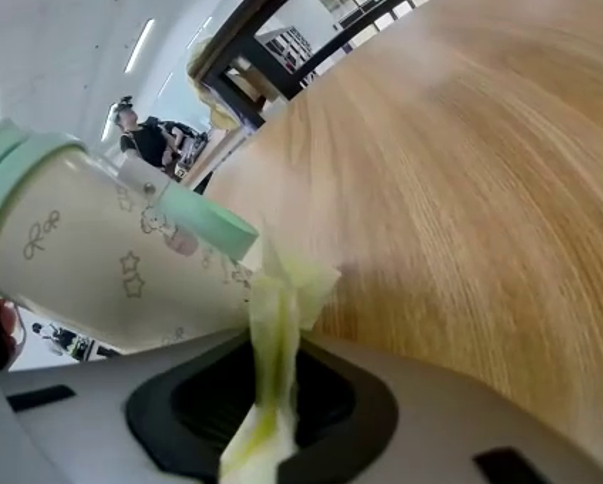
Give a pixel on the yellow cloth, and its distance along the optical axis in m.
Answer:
(275,323), 0.086 m

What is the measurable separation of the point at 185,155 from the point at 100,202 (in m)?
1.549

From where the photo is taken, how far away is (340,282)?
140 millimetres

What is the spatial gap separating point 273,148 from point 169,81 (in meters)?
5.161

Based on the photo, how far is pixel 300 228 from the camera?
0.193m

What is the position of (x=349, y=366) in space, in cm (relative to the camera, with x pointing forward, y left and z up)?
(7.1, -1.7, -4.4)

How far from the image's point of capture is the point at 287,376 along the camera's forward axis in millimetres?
87

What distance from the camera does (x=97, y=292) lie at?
6.6cm

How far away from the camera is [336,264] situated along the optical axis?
0.149 metres

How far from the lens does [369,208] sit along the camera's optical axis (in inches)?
6.05

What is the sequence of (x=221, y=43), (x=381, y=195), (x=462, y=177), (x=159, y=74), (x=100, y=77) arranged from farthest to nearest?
1. (x=159, y=74)
2. (x=100, y=77)
3. (x=221, y=43)
4. (x=381, y=195)
5. (x=462, y=177)

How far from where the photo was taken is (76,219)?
5.9 centimetres

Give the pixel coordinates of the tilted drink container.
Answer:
(105,249)

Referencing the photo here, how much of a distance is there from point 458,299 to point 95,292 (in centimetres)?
16.3

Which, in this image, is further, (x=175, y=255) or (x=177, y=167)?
(x=177, y=167)

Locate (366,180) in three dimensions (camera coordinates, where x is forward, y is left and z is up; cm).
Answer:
(16.8, -5.3, 4.9)

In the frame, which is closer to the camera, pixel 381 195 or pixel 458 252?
pixel 458 252

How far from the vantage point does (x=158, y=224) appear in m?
0.089

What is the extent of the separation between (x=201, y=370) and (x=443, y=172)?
0.164 meters
